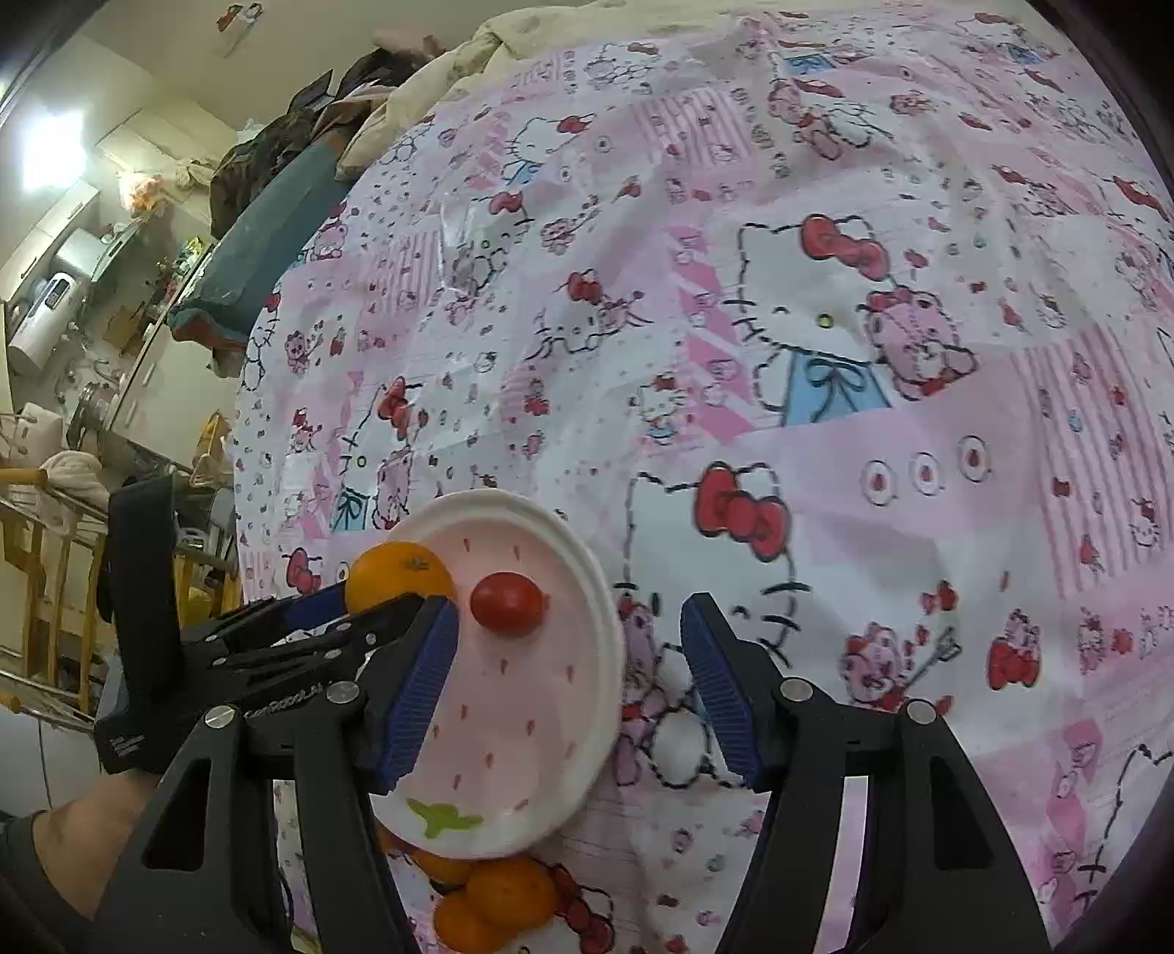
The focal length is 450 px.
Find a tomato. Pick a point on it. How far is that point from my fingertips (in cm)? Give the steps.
Where the fingertips would meet: at (572, 614), depth ≈ 12.9 cm
Tomato: at (507, 602), depth ≈ 20.9 cm
Forward = object depth − fingertip depth = 20.9 − 12.9 = 8.0 cm
Right of the fingertips ≈ -3.0 cm
Down from the fingertips ≈ 1.7 cm
Total distance = √(forward² + right² + down²) = √(8.0² + (-3.0)² + 1.7²) = 8.7 cm
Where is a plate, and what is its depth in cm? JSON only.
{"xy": [579, 557], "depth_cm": 20.2}
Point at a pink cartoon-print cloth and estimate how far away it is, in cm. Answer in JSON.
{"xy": [880, 366], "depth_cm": 15.8}
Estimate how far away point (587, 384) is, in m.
0.25
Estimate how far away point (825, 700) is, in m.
0.07
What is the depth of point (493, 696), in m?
0.22
